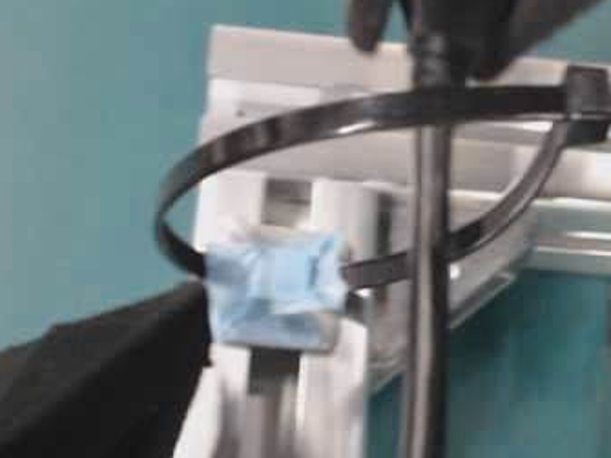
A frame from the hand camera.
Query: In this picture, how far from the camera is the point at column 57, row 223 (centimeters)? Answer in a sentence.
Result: The range from the camera to the point at column 57, row 223 is 21.9 cm.
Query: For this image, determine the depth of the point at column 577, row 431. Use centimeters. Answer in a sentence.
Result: The distance between the lens and the point at column 577, row 431 is 20.9 cm.
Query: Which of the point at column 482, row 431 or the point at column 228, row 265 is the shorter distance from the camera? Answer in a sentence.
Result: Of the two, the point at column 482, row 431 and the point at column 228, row 265, the one nearest the camera is the point at column 228, row 265.
